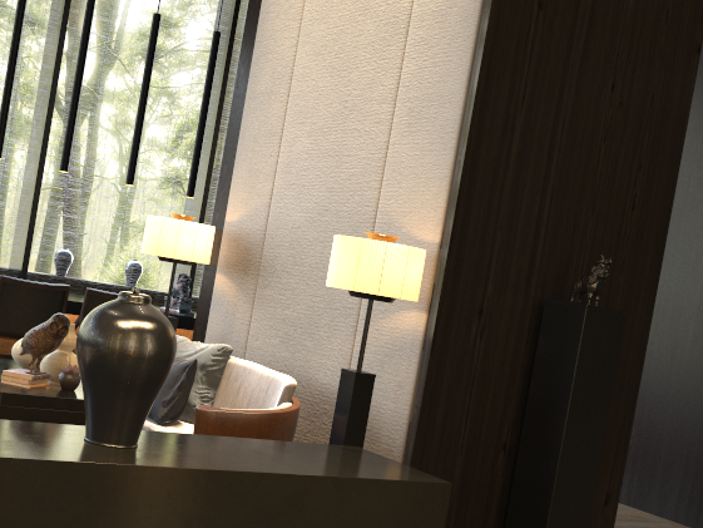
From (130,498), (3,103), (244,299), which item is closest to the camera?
(130,498)

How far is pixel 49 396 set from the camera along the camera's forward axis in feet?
13.7

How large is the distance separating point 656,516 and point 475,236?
3439 mm

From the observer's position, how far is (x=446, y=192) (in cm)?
460

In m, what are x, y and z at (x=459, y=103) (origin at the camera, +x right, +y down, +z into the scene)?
(0.44, -0.66, 4.62)

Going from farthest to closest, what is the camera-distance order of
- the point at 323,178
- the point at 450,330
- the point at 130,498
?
the point at 323,178 > the point at 450,330 > the point at 130,498

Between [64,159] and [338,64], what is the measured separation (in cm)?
310

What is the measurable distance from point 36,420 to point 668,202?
298 cm

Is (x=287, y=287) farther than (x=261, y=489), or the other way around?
(x=287, y=287)

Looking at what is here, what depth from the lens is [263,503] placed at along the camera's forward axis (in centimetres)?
338

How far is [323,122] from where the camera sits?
547 cm

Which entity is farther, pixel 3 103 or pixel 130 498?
pixel 3 103

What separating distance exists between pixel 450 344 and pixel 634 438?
10.9ft

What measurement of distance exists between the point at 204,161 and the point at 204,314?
151 inches

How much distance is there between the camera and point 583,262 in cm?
492

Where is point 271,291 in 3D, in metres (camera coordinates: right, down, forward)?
(-0.41, 0.14, 5.64)

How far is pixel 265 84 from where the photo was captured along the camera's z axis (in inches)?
237

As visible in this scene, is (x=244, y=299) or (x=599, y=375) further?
(x=244, y=299)

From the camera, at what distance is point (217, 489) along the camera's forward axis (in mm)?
3284

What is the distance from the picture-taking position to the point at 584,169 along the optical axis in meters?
4.88

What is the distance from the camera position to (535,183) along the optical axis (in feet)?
15.5

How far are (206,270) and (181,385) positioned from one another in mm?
1275

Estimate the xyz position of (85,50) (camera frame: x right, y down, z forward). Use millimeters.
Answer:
(-1877, -1502, 7834)
